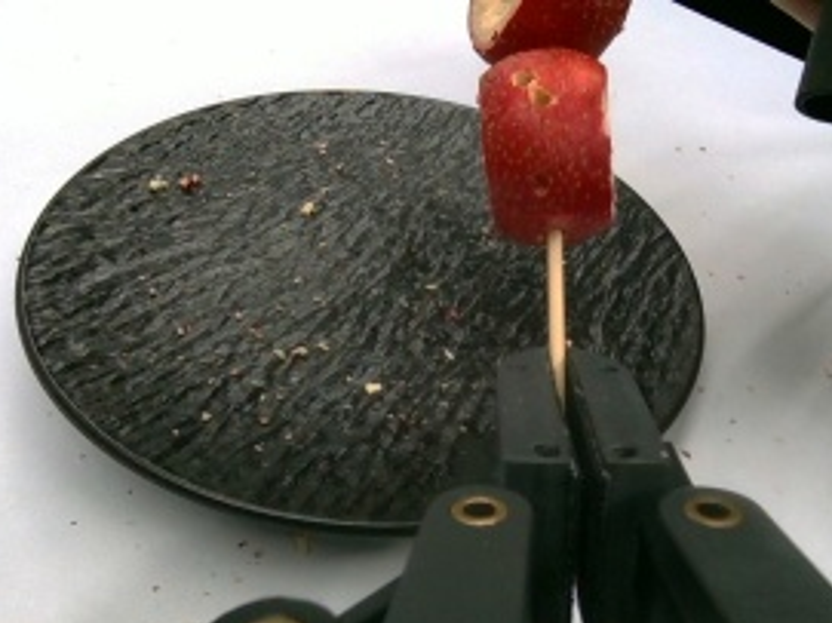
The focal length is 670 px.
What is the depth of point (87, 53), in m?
0.312
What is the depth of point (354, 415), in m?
0.181
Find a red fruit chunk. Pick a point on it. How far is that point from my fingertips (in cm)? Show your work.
Where the fingertips would meet: at (545, 413), depth ~ 11.4 cm
Red fruit chunk: at (544, 133), depth ~ 9.5 cm
Ahead = object depth - fingertip depth = 9.5 - 11.4 = -1.9 cm
Right of the fingertips ~ -0.2 cm
Down from the fingertips ~ -4.1 cm
Straight-line distance = sqrt(ahead**2 + right**2 + down**2) = sqrt((-1.9)**2 + (-0.2)**2 + (-4.1)**2) = 4.5 cm
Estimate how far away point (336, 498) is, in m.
0.153
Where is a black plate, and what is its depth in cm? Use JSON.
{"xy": [277, 314], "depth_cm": 20.5}
